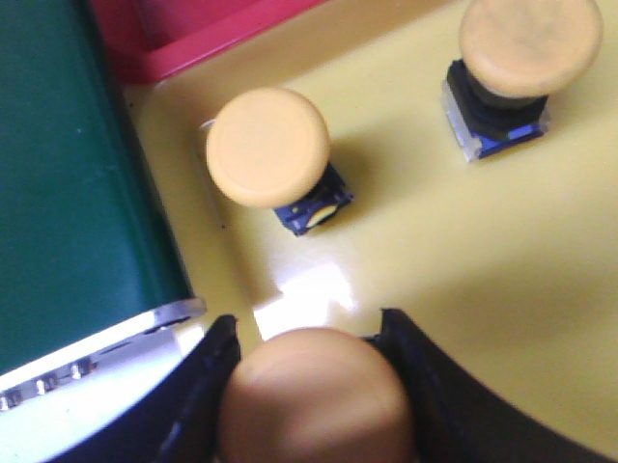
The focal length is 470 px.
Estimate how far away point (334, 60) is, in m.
0.225
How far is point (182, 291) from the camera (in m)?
0.159
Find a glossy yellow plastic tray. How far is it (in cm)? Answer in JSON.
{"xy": [494, 250], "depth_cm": 20.1}
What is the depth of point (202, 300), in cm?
16.7
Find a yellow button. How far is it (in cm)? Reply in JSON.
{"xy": [266, 142], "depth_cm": 14.8}
